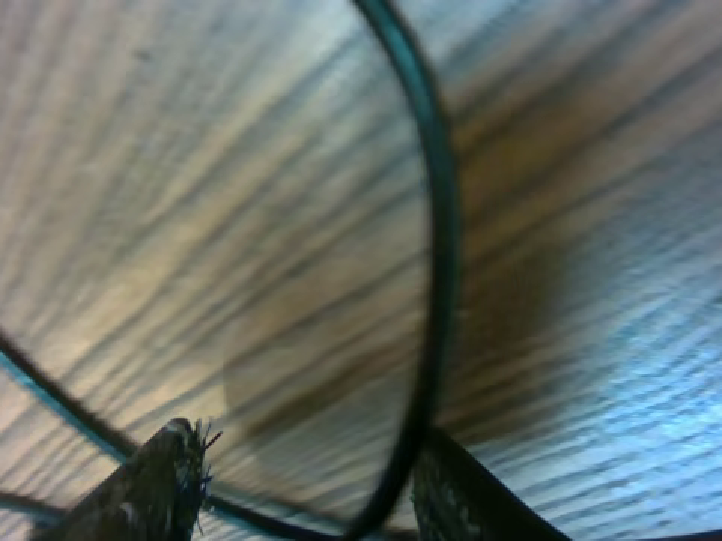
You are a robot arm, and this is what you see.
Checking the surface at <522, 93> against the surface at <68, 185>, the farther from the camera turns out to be the surface at <68, 185>.
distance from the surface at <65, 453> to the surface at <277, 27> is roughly 5.1 in
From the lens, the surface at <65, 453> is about 5.3 in away.
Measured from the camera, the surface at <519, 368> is 3.7 in away.
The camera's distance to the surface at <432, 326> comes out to 3.8 in.
